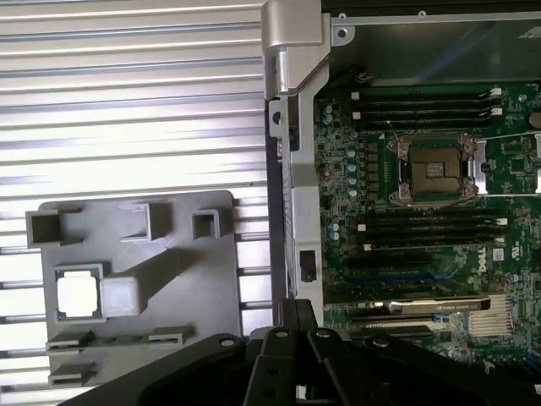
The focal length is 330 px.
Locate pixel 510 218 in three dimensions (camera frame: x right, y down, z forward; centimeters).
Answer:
(26.4, 1.3, 36.1)

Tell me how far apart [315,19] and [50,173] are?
334 millimetres

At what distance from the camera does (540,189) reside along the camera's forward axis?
359 mm

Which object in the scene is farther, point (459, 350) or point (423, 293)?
point (459, 350)

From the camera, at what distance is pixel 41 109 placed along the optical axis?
372 millimetres

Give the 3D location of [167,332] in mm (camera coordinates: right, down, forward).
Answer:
(-109, 134, 353)

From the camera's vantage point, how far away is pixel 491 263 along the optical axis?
0.362m

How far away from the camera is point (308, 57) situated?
8.21 inches

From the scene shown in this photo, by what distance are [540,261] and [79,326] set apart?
51.6cm

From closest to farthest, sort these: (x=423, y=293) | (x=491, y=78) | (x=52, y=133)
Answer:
(x=423, y=293), (x=491, y=78), (x=52, y=133)

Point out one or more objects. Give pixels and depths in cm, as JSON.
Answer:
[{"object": "green motherboard", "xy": [434, 169], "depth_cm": 35.6}, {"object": "cpu", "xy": [78, 297], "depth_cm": 35.3}]

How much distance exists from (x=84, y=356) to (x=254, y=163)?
0.946ft

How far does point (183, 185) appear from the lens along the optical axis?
1.228 ft

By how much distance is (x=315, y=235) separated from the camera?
8.13 inches

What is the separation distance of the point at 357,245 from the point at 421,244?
6.5 centimetres

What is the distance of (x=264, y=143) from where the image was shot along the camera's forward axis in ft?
1.227

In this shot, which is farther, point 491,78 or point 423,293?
point 491,78

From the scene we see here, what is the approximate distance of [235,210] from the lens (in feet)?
1.235
